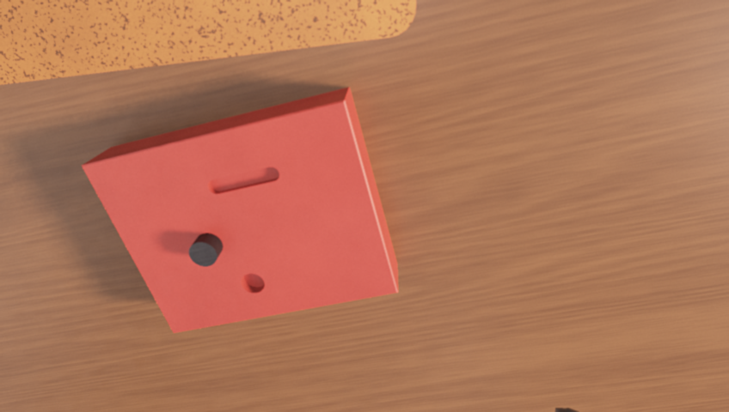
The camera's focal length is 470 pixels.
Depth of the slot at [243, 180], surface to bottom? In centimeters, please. 0.3cm
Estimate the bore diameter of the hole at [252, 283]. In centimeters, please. 1.0cm
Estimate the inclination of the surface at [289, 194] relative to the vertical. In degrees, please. 90°
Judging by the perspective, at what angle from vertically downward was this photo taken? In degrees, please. 26°
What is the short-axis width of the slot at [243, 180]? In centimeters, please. 0.6cm
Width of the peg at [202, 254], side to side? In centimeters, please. 1.1cm
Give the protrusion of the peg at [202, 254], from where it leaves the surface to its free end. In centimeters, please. 0.8cm
